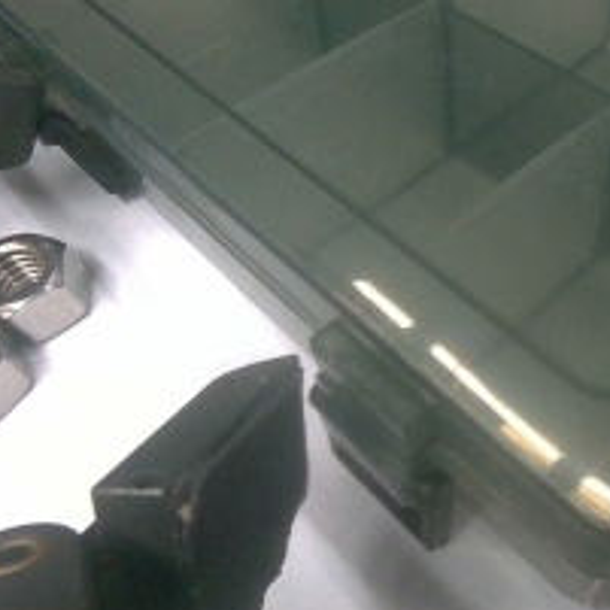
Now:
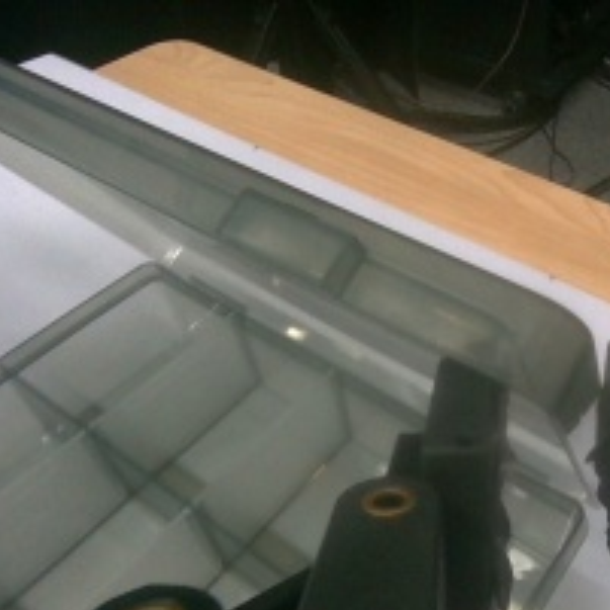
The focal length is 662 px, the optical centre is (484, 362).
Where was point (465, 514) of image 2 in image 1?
on the gripper
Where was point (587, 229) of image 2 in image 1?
out of view
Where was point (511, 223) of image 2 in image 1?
out of view
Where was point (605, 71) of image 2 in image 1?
out of view
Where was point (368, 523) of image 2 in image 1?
on the gripper
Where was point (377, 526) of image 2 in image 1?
on the gripper
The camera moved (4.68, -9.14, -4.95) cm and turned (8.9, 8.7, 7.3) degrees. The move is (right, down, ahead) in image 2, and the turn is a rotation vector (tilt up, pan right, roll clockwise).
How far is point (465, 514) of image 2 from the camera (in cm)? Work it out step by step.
Match in image 1: it moves with the camera, so can't triangulate
Depth ≈ 7.5 cm
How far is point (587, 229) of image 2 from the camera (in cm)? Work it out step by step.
Match in image 1: out of view, so can't triangulate
Depth ≈ 37.7 cm
